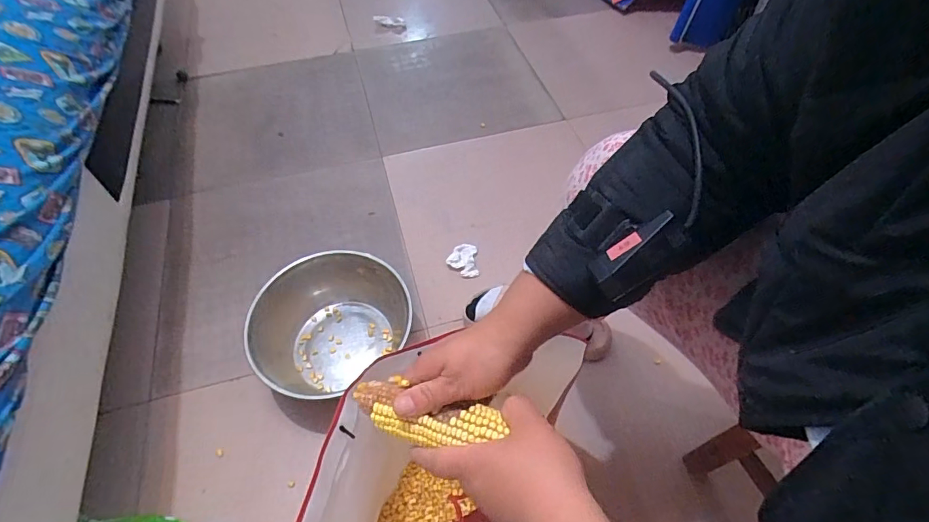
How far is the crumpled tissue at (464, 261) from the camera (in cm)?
97.8
